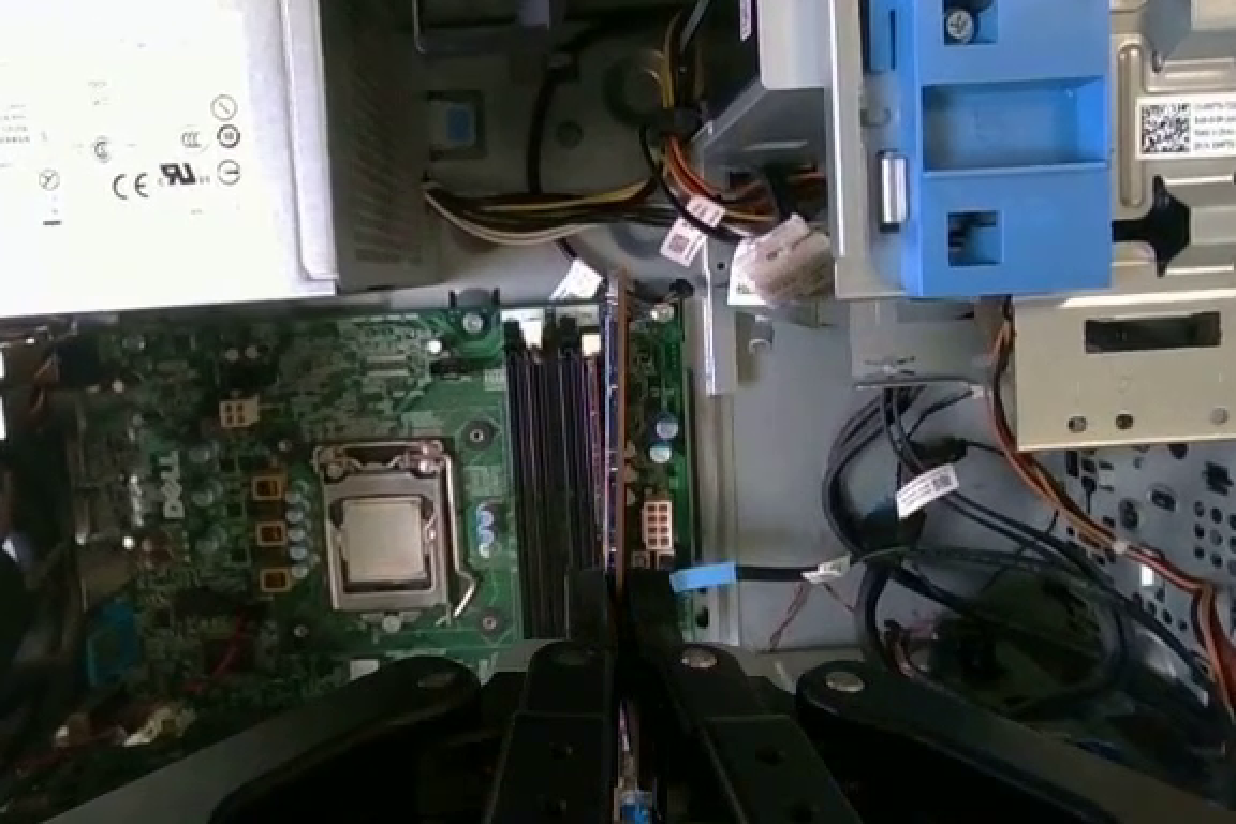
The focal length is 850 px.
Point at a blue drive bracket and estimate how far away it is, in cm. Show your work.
Position in the image: (990, 24)
Edges: (870, 83), (1110, 83)
Size in the image = 1110 - 870 = 240 px
True size ≈ 4.5 cm
Depth = focal length * true size / size in the image = 850 * 4.5 / 240 = 15.9 cm
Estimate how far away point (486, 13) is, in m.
0.180
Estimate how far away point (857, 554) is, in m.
0.324
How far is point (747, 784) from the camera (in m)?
0.083
